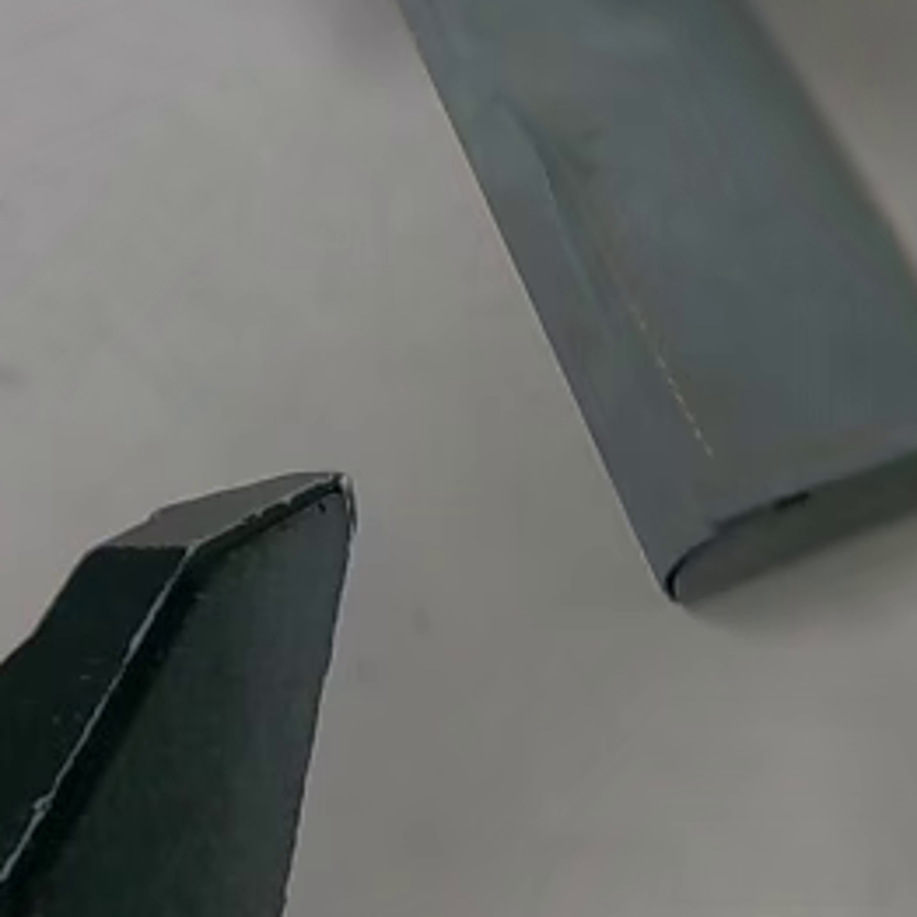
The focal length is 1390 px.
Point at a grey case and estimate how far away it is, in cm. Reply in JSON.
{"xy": [764, 383], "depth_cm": 21.6}
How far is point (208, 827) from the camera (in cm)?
7.5
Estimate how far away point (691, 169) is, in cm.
23.4
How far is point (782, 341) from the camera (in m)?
0.22
